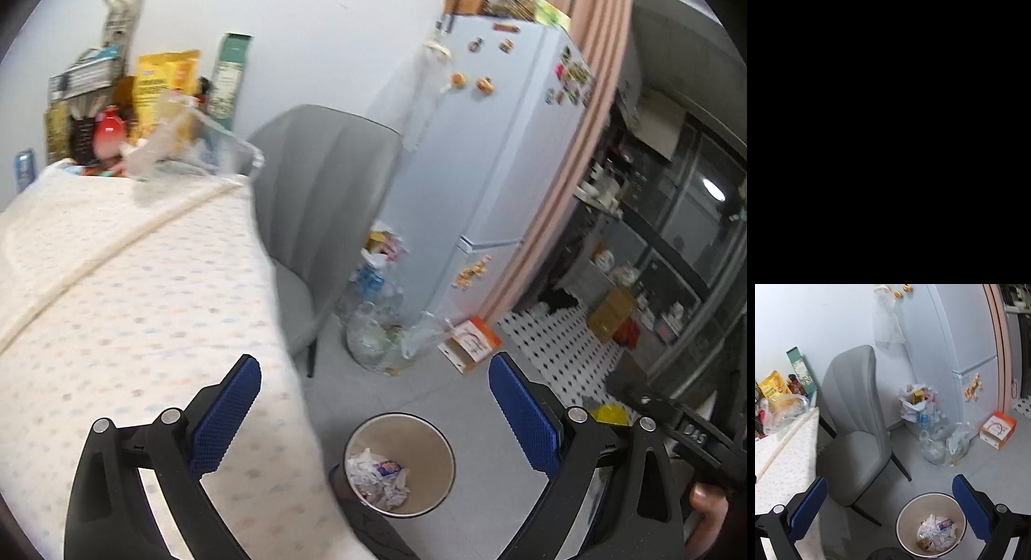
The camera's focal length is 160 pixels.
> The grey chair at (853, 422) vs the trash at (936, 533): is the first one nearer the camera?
No
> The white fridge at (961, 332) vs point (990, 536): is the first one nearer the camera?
No
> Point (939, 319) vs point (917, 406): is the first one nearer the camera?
Yes
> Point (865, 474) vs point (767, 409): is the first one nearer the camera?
No
